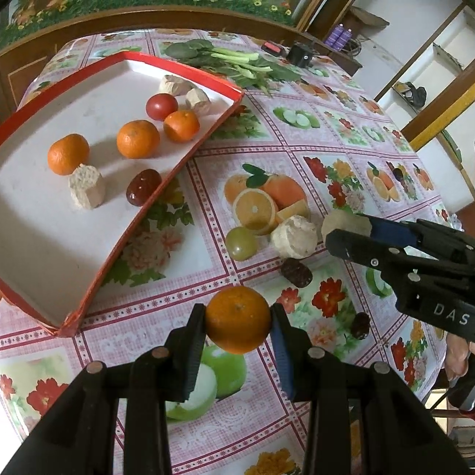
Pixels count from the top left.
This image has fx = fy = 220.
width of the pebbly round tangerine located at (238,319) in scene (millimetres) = 33
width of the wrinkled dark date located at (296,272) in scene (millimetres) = 18
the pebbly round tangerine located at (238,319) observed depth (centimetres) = 10.2
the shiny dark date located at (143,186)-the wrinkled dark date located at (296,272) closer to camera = shiny dark date
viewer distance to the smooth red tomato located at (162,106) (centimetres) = 17.0
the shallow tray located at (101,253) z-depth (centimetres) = 13.2
